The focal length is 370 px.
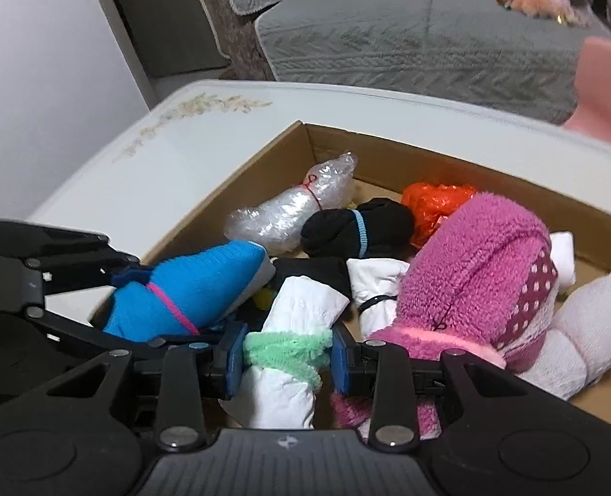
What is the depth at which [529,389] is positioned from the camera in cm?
6.6

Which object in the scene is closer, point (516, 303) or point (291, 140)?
point (516, 303)

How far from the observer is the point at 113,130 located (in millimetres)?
1300

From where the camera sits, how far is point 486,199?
14.8cm

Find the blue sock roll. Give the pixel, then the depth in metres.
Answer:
(190, 288), 0.166 metres

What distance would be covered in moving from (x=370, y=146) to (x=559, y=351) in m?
0.187

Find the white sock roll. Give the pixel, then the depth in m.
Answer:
[293,342], 0.126 m

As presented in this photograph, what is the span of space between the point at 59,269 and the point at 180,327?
0.229 ft

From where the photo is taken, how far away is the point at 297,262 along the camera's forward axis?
0.203 m

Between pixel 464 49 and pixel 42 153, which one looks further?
pixel 42 153

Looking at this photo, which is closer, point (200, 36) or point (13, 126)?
point (13, 126)

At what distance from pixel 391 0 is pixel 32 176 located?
4.498 feet

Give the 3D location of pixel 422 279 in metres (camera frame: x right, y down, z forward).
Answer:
(0.048, 0.013, 0.144)

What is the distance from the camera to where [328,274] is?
193 mm

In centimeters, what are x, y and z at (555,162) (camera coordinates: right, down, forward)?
(22.3, -7.5, 26.2)

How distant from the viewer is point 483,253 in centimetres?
13.1

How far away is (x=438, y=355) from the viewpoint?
0.122 m

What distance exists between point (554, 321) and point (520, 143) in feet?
0.694

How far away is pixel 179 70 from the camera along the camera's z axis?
6.873ft
